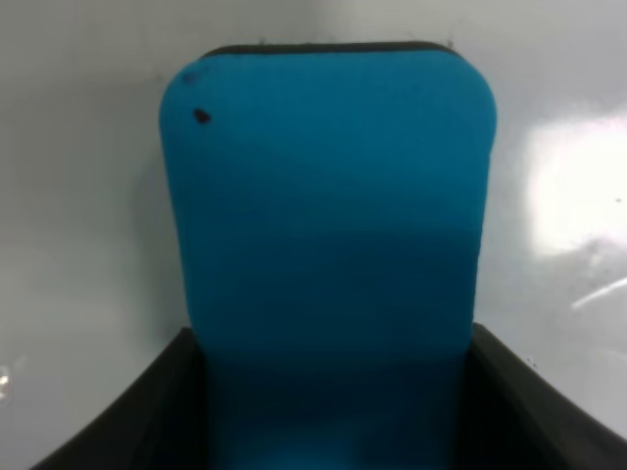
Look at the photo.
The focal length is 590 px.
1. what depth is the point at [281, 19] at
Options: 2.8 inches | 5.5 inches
5.5 inches
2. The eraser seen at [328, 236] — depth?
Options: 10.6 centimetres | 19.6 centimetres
10.6 centimetres
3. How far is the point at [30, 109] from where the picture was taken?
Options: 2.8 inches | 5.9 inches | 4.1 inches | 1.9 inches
5.9 inches
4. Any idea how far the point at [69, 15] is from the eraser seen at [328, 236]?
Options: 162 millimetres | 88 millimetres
88 millimetres
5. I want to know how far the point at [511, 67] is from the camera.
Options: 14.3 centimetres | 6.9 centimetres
14.3 centimetres
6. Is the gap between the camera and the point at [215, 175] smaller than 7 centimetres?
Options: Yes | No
No
